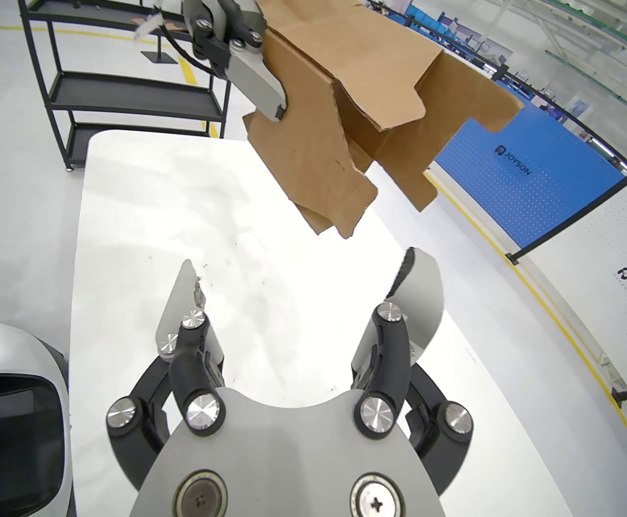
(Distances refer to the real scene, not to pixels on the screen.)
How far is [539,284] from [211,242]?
3083 millimetres

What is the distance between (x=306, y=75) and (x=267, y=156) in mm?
74

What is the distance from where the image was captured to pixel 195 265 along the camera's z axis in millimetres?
353

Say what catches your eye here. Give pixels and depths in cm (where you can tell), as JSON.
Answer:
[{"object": "carton", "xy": [343, 122]}, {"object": "black shelf rack", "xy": [122, 99], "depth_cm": 96.1}]

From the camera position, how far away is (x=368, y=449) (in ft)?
0.177

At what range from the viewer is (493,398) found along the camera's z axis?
38.6cm

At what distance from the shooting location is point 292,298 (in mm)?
374

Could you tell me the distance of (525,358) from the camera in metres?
1.510

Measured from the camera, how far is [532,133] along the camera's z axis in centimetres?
193.5

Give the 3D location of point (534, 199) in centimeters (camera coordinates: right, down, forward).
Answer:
(227.9, -56.9, 203.3)

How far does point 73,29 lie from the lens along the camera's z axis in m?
1.973

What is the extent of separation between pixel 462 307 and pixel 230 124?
7.210 feet

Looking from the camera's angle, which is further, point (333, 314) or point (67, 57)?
point (67, 57)

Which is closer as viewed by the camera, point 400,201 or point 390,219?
point 390,219

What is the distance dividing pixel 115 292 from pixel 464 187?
325.6 cm

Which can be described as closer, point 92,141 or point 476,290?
point 92,141

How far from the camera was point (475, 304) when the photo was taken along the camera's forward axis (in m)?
1.659

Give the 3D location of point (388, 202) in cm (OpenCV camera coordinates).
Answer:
(81.8, -48.4, 204.9)
